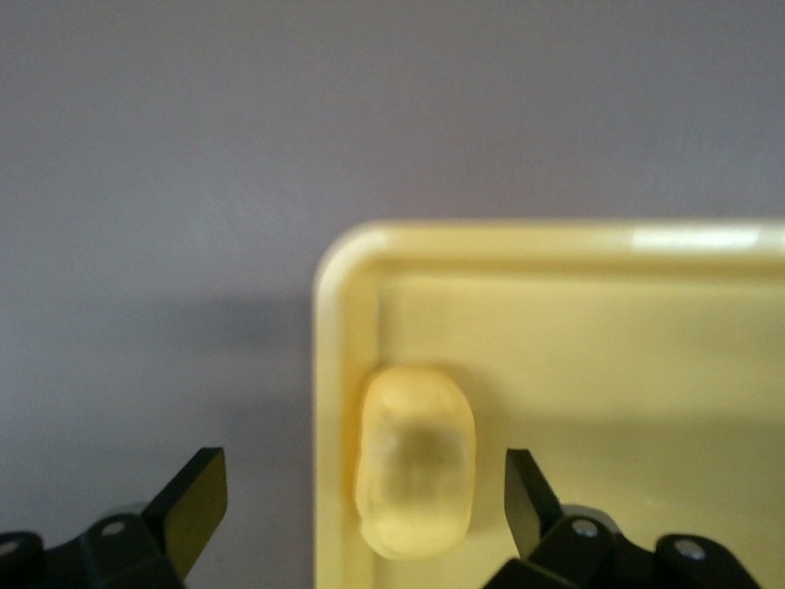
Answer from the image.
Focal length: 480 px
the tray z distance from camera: 22.6 centimetres
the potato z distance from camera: 23.3 centimetres
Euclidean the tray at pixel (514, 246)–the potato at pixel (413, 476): 12.2 centimetres
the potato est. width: 5.9 centimetres
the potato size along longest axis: 10.5 centimetres
